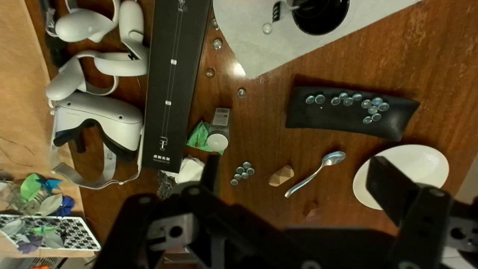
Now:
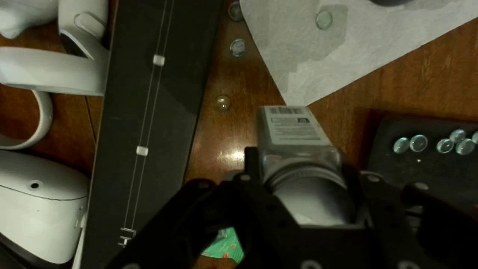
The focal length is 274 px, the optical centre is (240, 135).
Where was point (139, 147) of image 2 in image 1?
[166, 101]
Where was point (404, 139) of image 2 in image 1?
[312, 96]
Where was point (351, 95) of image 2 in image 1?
[283, 70]
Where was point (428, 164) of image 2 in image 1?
[326, 110]
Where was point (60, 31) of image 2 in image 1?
[121, 41]
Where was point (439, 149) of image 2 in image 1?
[332, 102]
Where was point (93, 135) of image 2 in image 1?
[140, 87]
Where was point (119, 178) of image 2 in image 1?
[158, 114]
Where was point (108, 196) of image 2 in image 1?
[153, 122]
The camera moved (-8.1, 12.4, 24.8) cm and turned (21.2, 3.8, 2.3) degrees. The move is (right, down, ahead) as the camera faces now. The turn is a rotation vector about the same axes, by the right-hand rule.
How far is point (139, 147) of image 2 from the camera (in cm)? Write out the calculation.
In image 1: (166, 101)
Lens distortion: small
Without the rotation = (166, 101) rotated by (-21.2, -3.8, -2.3) degrees = (144, 208)
Parallax in y = 208 − 147 = 61 px
Pixels from centre = 208 − 135 = 73 px
Depth = (focal length × move down − pixels from centre × move ahead) ÷ parallax = (274 × 12.4 − 73 × 24.8) ÷ 61 = (3397.6 − 1810.4) ÷ 61 = 1587.2 ÷ 61 = 26.0 cm
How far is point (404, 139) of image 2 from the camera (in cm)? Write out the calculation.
In image 1: (312, 96)
Lens distortion: small
Without the rotation = (312, 96) rotated by (-21.2, -3.8, -2.3) degrees = (294, 196)
Parallax in x = 294 − 404 = -110 px
Pixels from centre = 294 − 240 = 54 px
Depth = (focal length × move right − pixels from centre × move ahead) ÷ parallax = (274 × (-8.1) − 54 × 24.8) ÷ (-110) = (-2219.4 − 1339.2) ÷ (-110) = -3558.6 ÷ (-110) = 32.4 cm
